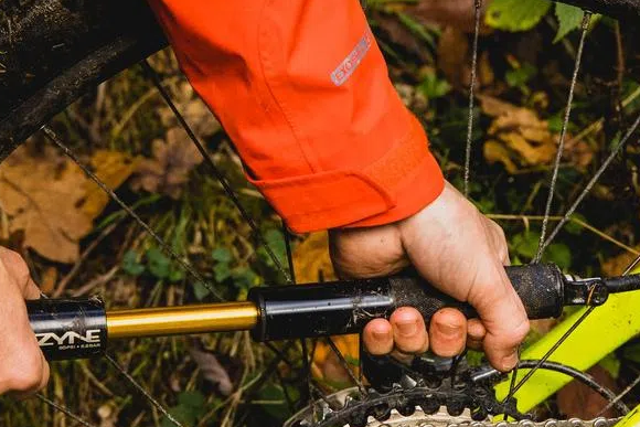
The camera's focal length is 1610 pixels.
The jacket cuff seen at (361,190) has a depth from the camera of 79.9 cm.
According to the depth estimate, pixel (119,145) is 128.4 cm from the camera.
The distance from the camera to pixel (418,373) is 89.8 cm.
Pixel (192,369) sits 119.5 cm from the camera.
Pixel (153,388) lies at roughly 118.5 cm from the camera.
